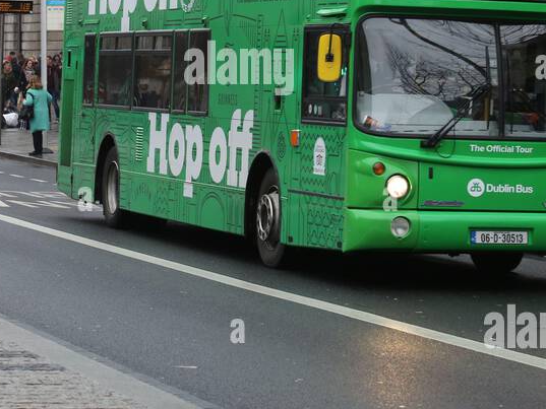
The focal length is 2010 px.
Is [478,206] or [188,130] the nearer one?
[478,206]

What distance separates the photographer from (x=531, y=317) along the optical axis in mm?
14207

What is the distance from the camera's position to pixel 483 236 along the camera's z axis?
15.8 meters

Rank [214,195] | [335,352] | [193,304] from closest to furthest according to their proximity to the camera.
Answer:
1. [335,352]
2. [193,304]
3. [214,195]

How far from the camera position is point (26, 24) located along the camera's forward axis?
235 ft

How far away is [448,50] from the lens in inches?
614

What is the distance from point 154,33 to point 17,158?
673 inches

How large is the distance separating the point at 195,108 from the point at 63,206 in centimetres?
654

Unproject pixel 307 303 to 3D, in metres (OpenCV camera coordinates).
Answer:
(0.25, 0.73, 14.79)

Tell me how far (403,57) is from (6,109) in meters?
36.3

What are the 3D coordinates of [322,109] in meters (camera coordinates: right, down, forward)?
(0.40, -0.77, 16.18)

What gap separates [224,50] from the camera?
18263 mm

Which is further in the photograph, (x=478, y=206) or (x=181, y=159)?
(x=181, y=159)

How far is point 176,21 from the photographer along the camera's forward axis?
19568mm

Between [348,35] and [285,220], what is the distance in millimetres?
2057

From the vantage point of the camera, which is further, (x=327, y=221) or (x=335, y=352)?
(x=327, y=221)

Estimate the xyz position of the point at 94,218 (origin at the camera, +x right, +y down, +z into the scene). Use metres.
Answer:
(-2.06, 0.16, 23.15)

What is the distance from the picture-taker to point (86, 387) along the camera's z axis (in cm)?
1030

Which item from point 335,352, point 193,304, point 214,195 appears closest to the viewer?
point 335,352

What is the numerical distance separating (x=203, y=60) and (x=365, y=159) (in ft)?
11.7

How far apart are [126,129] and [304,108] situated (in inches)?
194

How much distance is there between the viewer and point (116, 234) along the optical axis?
20.8 metres

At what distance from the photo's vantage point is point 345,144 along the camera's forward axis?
15.7 metres
